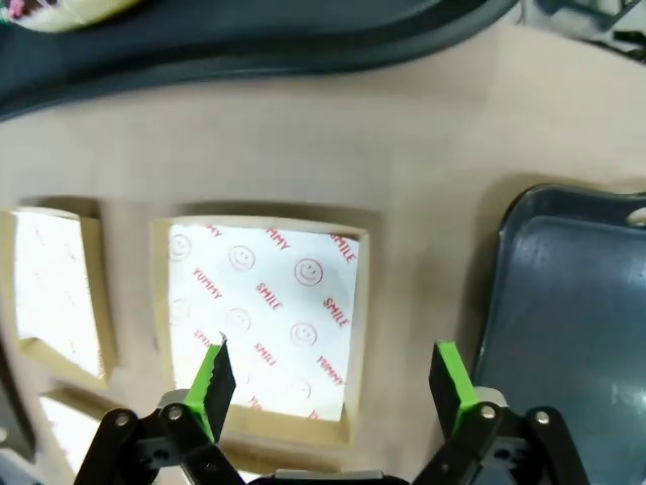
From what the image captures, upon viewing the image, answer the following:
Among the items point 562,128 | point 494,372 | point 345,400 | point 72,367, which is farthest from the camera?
point 72,367

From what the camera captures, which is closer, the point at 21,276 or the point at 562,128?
the point at 562,128

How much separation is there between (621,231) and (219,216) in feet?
0.88

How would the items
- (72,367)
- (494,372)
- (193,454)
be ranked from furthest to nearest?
(72,367)
(494,372)
(193,454)

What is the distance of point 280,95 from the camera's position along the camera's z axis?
0.674ft

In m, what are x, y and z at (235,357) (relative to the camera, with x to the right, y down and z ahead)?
(-0.063, 0.076, 0.249)

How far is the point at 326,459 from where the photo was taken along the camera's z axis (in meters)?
0.26

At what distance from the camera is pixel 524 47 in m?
0.17

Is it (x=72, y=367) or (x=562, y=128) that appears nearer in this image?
(x=562, y=128)

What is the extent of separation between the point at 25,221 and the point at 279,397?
0.28 metres

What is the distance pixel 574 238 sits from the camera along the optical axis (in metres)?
0.19

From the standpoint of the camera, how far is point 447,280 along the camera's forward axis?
0.21 metres

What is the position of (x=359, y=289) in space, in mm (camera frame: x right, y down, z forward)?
(22, 24, 224)

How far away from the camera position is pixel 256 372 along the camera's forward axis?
0.818ft

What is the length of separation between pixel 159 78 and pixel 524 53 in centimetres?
23.6

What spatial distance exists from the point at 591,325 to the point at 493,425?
180 mm

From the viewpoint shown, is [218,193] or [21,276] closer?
[218,193]

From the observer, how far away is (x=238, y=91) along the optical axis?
208 millimetres

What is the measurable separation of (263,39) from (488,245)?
0.609 ft

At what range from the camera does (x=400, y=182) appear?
0.21 metres

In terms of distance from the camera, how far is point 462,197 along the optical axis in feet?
0.66

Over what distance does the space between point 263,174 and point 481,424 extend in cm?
18.0

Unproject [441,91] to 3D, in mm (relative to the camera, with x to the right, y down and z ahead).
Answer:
(68, -92, 191)
